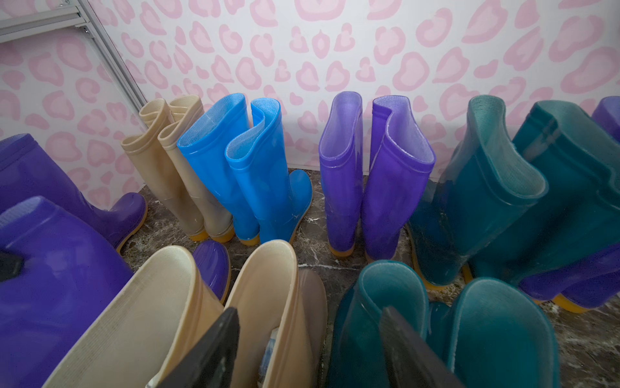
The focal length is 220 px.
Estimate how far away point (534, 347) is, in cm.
12.6
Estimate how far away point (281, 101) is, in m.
0.587
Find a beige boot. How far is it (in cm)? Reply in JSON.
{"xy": [186, 107], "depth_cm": 39.8}
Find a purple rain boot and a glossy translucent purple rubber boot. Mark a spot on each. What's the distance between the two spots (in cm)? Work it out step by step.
Purple rain boot: at (341, 139), depth ≈ 27.3 cm
Glossy translucent purple rubber boot: at (74, 274), depth ≈ 19.3 cm
Offset across the image ≈ 28.2 cm
Depth offset = 27.3 - 19.3 = 8.0 cm
Total distance = √(offset across the image² + depth offset²) = √(28.2² + 8.0²) = 29.3 cm
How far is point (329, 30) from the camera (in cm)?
45.5
